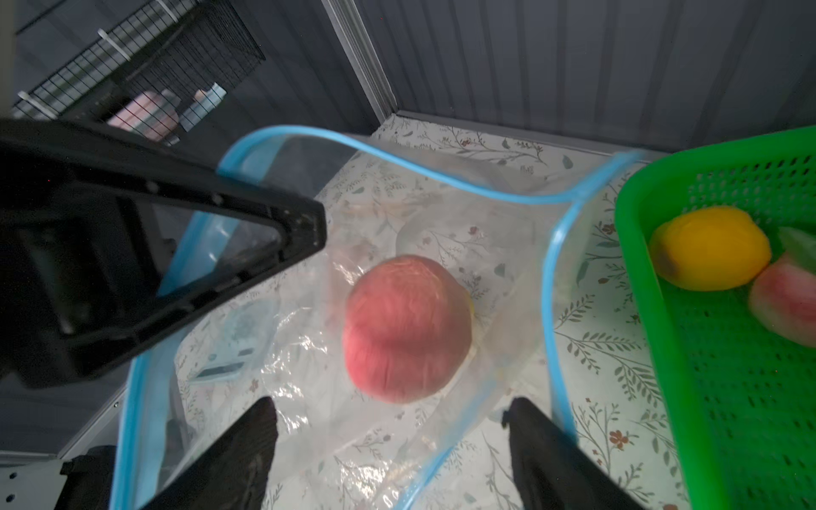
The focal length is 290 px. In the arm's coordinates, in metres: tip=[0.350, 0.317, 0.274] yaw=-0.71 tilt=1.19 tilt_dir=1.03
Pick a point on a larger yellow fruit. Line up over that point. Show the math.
Larger yellow fruit: at (709, 248)
Spot straight below the gripper: (499, 474)
Error right in the image: about 0.209 m
Error up in the image: about 0.131 m
Image right, in the arm's axes = (cos(yaw), sin(yaw)) = (cos(-0.71), sin(-0.71)) = (0.758, -0.652)
Image up, in the arm's axes = (-sin(yaw), cos(yaw)) = (0.652, 0.758)
Move = error right * image right + error up * image up = 0.209 * (0.758, -0.652) + 0.131 * (0.652, 0.758) = (0.244, -0.037) m
New position = tip + move = (0.350, 0.317) + (0.244, -0.037) = (0.594, 0.280) m
Length of the move = sqrt(0.244^2 + (-0.037)^2) = 0.247 m
Already lined up (within 0.02 m)? 0.247 >= 0.02, so no
